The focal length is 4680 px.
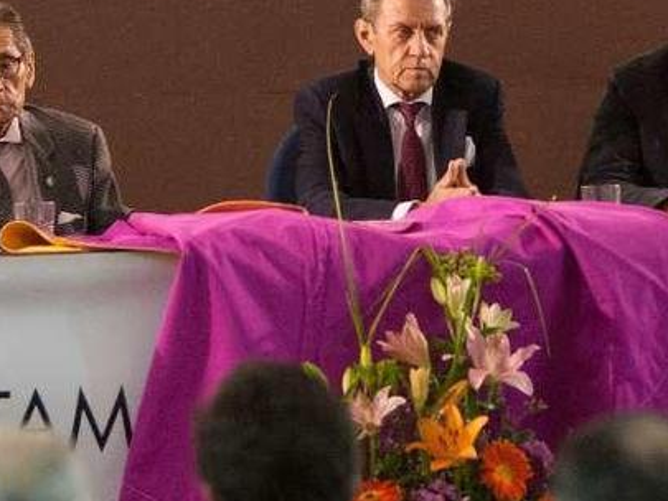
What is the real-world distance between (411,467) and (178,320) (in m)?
0.50

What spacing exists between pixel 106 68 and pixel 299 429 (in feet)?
27.3

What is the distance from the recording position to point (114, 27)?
12.8 meters

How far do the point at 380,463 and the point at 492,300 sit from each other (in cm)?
58

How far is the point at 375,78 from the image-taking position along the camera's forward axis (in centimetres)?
1025

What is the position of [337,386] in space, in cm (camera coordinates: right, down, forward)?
(1, 22, 760)

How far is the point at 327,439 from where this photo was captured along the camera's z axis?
14.9 ft

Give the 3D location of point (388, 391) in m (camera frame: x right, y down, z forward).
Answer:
(0.09, 0.22, 7.31)

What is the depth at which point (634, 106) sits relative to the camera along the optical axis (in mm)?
10244

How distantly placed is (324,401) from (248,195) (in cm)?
835

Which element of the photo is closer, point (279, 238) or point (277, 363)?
point (277, 363)

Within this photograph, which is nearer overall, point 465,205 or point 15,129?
point 465,205

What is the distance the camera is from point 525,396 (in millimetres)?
7769

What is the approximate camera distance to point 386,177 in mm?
10041

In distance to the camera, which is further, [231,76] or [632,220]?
[231,76]

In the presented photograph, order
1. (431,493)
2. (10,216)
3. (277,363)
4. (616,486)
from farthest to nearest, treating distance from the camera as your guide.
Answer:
(10,216)
(431,493)
(277,363)
(616,486)

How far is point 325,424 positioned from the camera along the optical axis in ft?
14.9

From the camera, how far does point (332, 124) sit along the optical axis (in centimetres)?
1003

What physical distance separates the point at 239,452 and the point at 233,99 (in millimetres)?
8433

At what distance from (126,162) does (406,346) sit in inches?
215

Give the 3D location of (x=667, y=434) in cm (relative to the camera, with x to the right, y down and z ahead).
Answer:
(28, 15, 390)

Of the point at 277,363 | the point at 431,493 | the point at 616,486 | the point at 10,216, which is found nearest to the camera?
the point at 616,486

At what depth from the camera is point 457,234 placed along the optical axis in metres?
7.86
